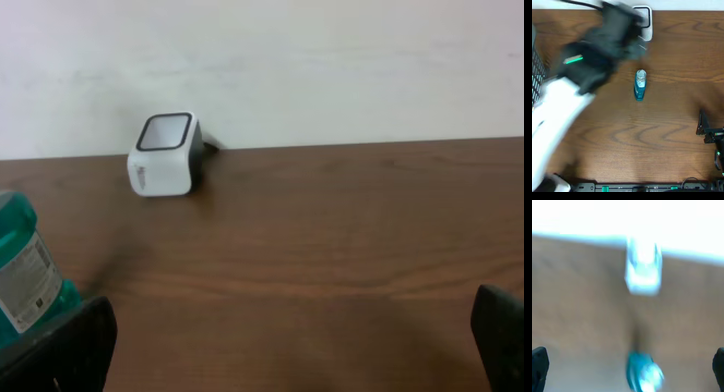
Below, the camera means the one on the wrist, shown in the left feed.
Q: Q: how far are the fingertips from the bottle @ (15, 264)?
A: Looks like 25.2 cm.
